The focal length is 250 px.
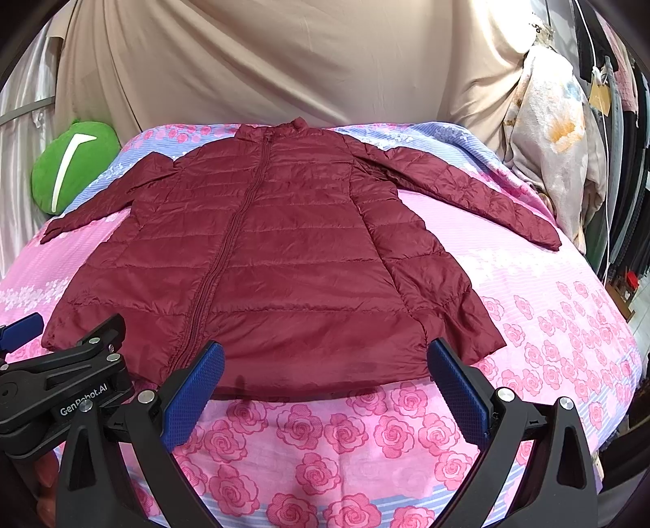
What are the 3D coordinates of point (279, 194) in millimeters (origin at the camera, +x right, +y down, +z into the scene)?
(-65, -109, 338)

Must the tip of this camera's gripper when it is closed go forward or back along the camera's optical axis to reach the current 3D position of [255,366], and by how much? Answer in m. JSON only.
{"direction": "forward", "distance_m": 0.036}

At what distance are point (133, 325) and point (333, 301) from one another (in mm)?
188

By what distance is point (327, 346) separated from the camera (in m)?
0.179

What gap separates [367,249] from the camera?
10.48 inches

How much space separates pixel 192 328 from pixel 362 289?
0.505 ft

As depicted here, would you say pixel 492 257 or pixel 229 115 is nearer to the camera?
pixel 492 257

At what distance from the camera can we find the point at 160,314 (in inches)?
7.80

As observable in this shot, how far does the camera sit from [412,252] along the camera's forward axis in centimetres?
26.4

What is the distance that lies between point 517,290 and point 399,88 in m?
0.615

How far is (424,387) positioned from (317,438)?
0.304 ft

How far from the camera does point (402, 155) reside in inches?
17.97

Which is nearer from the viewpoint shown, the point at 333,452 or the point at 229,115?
the point at 333,452

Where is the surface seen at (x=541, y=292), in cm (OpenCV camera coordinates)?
(30.5, 2.8, 26.1)

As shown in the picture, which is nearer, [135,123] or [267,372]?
[267,372]

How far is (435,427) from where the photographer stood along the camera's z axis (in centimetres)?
15.4

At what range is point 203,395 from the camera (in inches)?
3.33

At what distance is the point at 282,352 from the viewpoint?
174 mm

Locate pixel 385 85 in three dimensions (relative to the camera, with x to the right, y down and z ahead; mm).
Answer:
(166, -516, 546)

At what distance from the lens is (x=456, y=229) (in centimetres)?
34.5

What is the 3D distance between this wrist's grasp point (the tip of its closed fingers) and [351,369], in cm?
5.1

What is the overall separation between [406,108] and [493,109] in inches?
10.85

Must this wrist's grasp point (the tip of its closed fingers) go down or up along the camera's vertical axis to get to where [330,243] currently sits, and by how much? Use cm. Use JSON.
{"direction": "up", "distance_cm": 6.8}

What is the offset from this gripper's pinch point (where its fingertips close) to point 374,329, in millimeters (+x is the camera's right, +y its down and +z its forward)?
(37, 7, 62)

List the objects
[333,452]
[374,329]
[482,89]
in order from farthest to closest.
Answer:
[482,89], [374,329], [333,452]

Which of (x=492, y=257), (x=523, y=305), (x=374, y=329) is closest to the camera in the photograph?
(x=374, y=329)

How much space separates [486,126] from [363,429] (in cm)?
78.6
